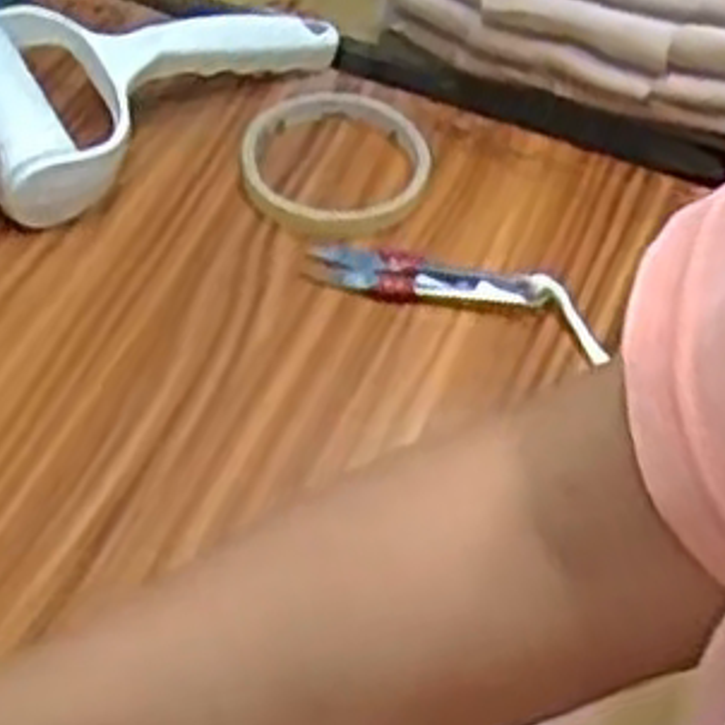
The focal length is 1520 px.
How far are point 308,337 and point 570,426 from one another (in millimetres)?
281

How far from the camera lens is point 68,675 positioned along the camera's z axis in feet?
1.31

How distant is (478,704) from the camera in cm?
39.6

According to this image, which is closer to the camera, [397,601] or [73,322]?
[397,601]

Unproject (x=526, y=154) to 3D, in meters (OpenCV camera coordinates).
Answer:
(0.078, -0.099, 0.731)

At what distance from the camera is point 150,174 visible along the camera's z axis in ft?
2.30

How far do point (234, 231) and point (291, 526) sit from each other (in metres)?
0.30

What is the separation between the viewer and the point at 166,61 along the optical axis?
69.8 centimetres

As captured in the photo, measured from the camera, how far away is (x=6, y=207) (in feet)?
2.20

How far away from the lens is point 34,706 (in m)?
0.40

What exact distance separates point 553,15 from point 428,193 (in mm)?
98

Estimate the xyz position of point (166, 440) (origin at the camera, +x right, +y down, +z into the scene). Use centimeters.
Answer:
(-7.8, 3.1, 60.4)

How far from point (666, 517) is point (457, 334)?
312 millimetres

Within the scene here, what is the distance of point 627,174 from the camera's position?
72.1 centimetres

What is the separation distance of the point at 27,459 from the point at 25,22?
0.25 meters

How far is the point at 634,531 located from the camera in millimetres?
360

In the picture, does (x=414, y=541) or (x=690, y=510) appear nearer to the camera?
(x=690, y=510)

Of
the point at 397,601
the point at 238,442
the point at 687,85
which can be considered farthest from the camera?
the point at 687,85

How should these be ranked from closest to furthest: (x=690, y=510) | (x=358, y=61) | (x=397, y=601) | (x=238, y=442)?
(x=690, y=510) → (x=397, y=601) → (x=238, y=442) → (x=358, y=61)

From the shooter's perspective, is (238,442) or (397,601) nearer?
(397,601)

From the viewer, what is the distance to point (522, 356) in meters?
0.65

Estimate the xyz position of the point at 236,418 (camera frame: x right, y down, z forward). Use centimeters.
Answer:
(-5.1, 2.3, 61.6)

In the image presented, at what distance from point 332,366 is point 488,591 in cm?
26.7
